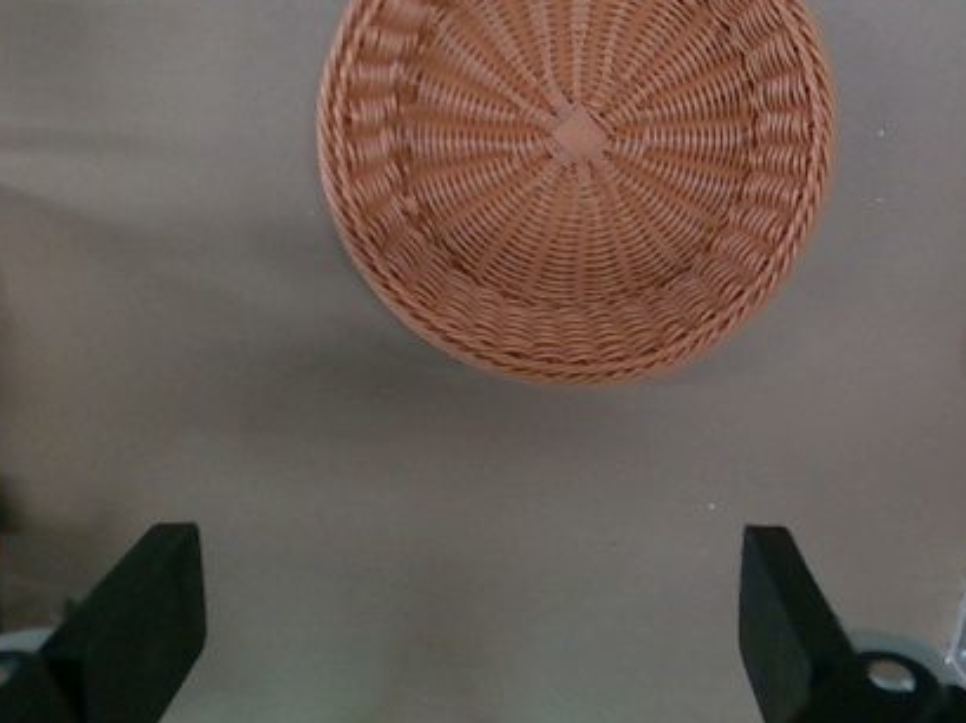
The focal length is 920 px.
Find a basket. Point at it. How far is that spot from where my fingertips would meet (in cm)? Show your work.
Where the fingertips would meet: at (479, 539), depth ≈ 16.3 cm
Basket: at (579, 98), depth ≈ 56.7 cm
Ahead = object depth - fingertip depth = 56.7 - 16.3 = 40.4 cm
Right of the fingertips ≈ 3.2 cm
Down from the fingertips ≈ -14.4 cm
Total distance = sqrt(ahead^2 + right^2 + down^2) = sqrt(40.4^2 + 3.2^2 + (-14.4)^2) = 43.0 cm
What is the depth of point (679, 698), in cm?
67.0
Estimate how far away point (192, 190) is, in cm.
57.7
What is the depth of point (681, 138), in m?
0.572
